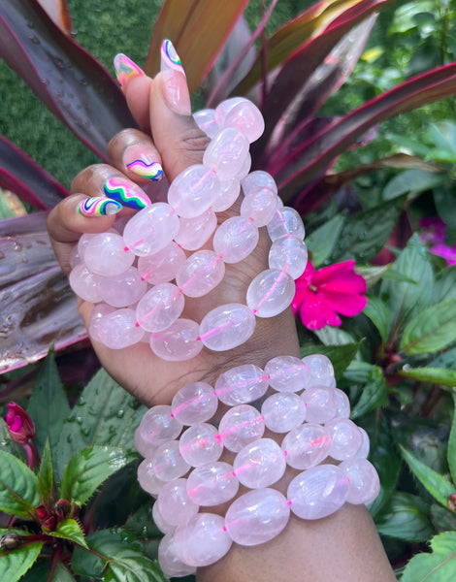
Q: width check, the translucent stone bead seen at 257,516 vs 3 centimetres: is it wider
Yes or no?
A: no
Q: width check, the pink flower seen at 329,295 vs 1 centimetre: is it wider
Yes or no?
A: yes
Q: ok so the green leaf seen at 92,470 and the pink flower seen at 329,295, which one is further away from the camera in this shot
Answer in a sentence.
A: Comparing the green leaf seen at 92,470 with the pink flower seen at 329,295, the object at greater depth is the pink flower.
